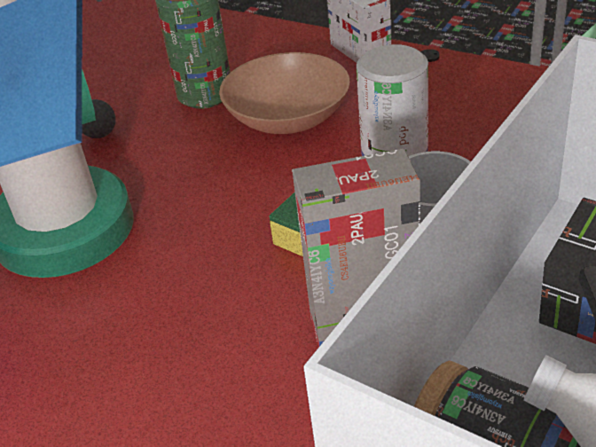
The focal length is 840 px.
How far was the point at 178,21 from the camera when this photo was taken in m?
0.898

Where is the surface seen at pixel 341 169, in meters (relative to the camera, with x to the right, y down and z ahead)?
(0.031, -0.038, 0.598)

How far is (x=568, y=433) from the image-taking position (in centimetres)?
49.7

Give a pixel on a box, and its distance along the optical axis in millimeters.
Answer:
(352,227), 598 millimeters

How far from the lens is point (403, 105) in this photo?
771mm

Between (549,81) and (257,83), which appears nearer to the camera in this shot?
(549,81)

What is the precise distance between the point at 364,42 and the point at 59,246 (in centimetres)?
43.4

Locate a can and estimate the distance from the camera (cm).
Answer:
[393,99], 76.5 cm

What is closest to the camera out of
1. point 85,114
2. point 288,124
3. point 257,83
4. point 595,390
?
point 595,390

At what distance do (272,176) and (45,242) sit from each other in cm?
23.3

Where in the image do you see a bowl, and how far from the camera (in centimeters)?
[285, 91], 97.2 centimeters

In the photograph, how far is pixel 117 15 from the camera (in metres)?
1.180

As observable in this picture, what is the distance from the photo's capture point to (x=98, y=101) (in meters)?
0.926

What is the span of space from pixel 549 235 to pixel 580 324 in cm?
12.4

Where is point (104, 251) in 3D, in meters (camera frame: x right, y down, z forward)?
(-0.177, 0.026, 0.779)

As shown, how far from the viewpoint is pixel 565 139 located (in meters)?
0.742

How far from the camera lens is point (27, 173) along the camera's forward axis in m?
0.731

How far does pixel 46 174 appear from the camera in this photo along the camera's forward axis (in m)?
0.736

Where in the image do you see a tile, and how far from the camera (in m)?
[16,85], 0.338 m

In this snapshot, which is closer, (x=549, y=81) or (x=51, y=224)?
(x=549, y=81)

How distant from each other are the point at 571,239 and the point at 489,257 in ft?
0.209
